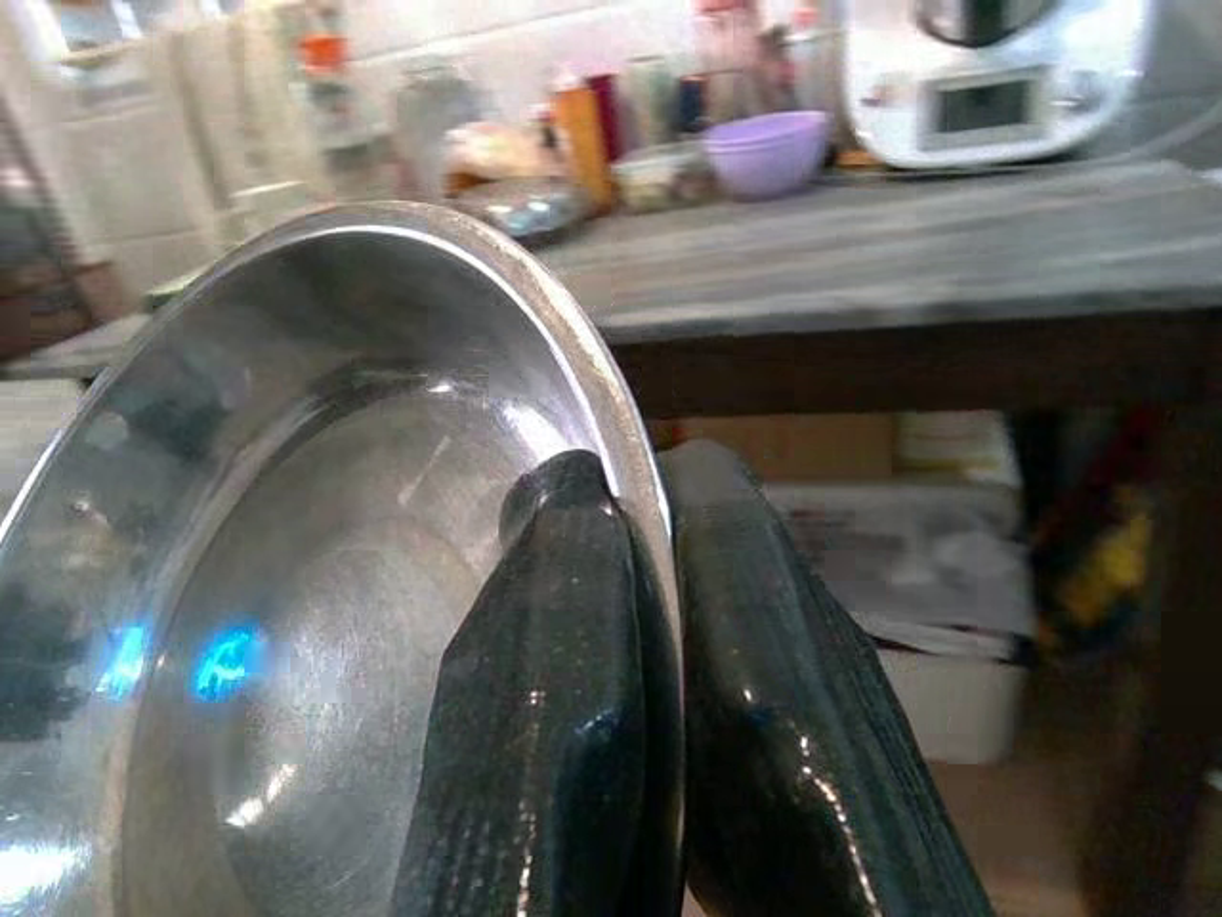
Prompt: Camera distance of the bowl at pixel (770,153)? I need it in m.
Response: Approximately 0.861 meters

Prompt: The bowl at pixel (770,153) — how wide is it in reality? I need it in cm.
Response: Approximately 12.5 centimeters

